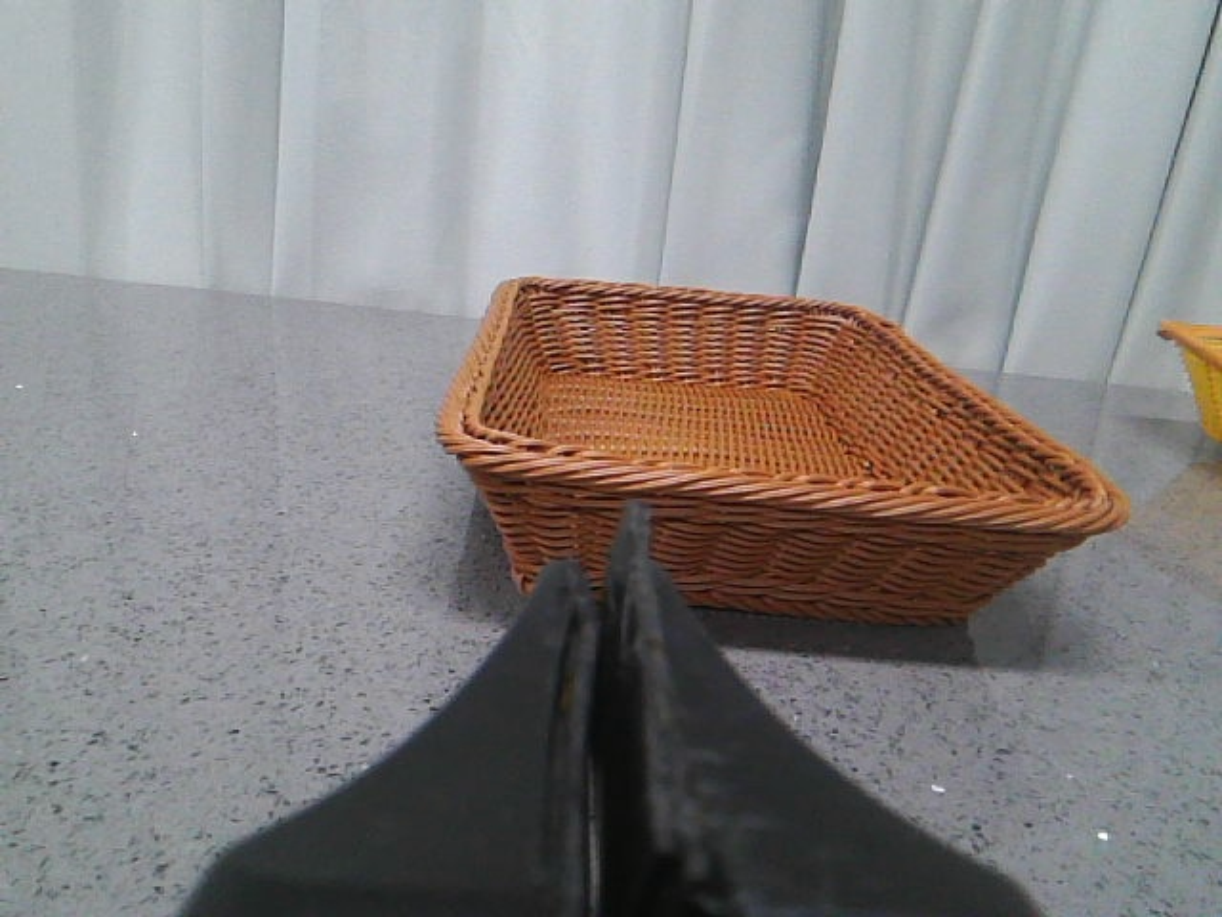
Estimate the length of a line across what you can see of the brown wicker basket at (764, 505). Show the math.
Physical span ≈ 24.0 cm
Edges: (437, 423), (1116, 486)
Span in pixels = √((1116 - 437)² + (486 - 423)²) = 682 px
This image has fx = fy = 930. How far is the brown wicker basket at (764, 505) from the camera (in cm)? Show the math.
Depth = focal length · physical span / span in pixels = 930 · 24.0 / 682 = 32.7 cm
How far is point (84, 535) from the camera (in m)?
0.359
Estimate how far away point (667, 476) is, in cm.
29.5
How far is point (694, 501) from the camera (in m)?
0.298
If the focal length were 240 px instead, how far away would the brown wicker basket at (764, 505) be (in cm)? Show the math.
Depth = focal length · physical span / span in pixels = 240 · 24.0 / 682 = 8.4 cm
